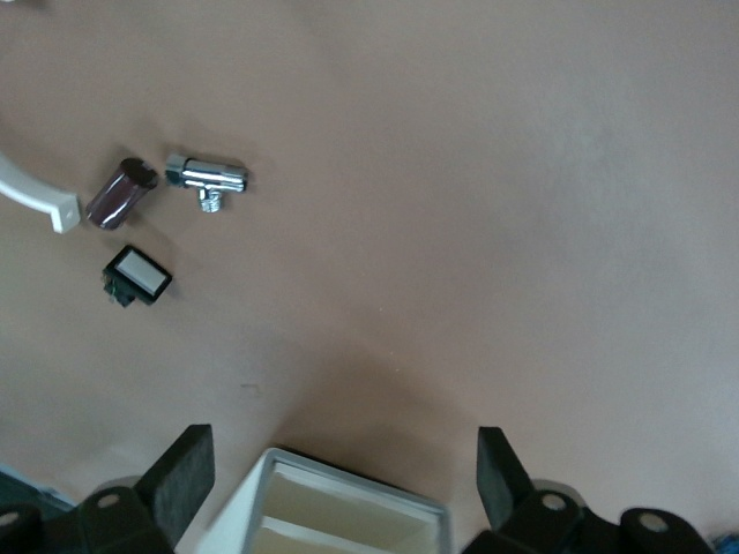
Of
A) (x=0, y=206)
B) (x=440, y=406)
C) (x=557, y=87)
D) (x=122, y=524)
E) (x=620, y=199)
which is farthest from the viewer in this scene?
(x=440, y=406)

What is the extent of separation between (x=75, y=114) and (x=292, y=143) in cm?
16.6

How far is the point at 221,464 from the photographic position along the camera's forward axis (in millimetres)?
630

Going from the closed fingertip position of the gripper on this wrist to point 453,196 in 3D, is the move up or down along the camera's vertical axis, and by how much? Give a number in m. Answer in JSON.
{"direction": "up", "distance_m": 0.128}

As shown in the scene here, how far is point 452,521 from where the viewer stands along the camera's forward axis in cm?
66.6

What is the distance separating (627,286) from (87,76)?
1.477ft

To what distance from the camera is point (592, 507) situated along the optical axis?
602 mm

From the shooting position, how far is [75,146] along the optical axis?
349 millimetres

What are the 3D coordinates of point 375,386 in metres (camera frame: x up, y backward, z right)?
(-0.114, -0.491, 0.003)

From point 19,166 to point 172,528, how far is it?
1.224 feet

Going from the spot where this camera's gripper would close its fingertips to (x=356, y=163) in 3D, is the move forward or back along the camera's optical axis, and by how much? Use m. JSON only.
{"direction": "forward", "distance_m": 0.171}

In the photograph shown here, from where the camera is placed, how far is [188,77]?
0.31 meters

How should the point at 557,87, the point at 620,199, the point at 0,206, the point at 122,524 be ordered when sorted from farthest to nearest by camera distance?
1. the point at 0,206
2. the point at 620,199
3. the point at 557,87
4. the point at 122,524

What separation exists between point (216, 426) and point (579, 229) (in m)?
0.48

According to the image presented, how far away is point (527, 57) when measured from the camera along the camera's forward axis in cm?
28.0

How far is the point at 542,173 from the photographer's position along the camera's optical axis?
1.067 ft

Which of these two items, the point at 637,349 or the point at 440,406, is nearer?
the point at 637,349

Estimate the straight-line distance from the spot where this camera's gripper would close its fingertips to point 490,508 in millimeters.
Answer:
56

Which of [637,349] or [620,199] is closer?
[620,199]

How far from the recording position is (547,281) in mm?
383

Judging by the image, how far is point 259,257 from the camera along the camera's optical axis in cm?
39.9

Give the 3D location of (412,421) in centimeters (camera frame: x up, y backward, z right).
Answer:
(-16.4, -52.4, 4.6)

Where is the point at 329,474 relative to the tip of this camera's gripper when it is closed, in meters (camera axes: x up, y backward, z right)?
(-0.191, -0.421, -0.047)

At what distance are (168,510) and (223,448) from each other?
0.53 metres

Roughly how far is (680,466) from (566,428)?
15.8 cm

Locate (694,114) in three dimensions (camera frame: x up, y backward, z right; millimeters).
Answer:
(110, -291, 211)

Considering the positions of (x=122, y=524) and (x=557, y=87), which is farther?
(x=557, y=87)
